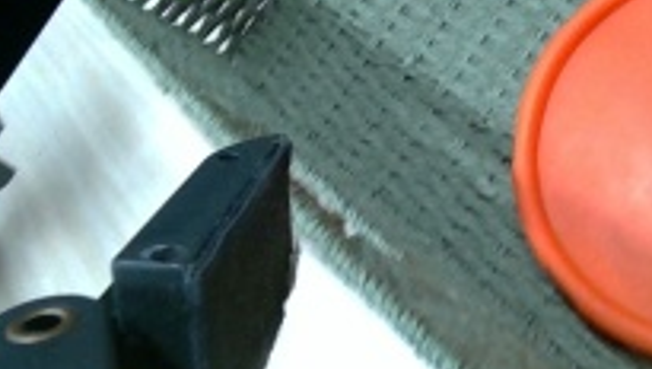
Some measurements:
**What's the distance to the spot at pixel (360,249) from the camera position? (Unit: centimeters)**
21.0

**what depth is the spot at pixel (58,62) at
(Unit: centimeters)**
56.1

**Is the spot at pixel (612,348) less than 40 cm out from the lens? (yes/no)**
yes

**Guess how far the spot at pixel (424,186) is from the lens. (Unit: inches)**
12.2

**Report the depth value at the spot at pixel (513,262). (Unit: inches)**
10.7

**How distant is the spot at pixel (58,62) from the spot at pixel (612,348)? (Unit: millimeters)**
469

